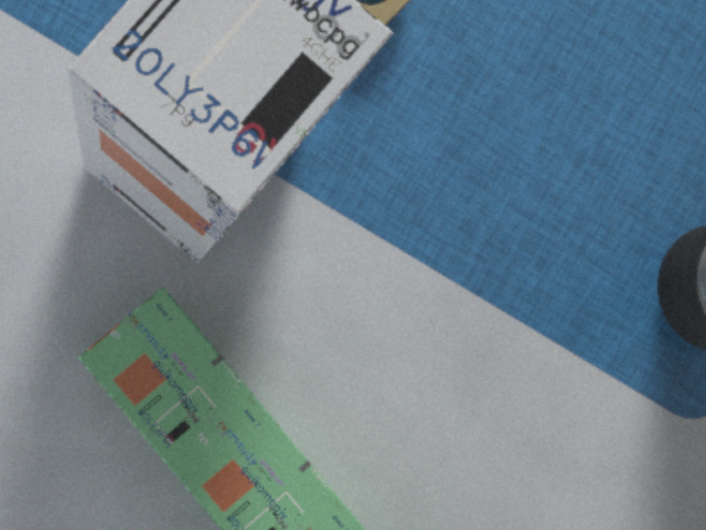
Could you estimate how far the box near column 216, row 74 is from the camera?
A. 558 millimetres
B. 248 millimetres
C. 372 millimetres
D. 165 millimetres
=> C
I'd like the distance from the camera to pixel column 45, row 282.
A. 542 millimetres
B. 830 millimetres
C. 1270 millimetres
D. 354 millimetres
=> A
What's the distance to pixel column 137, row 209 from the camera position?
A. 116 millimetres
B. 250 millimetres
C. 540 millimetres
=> C
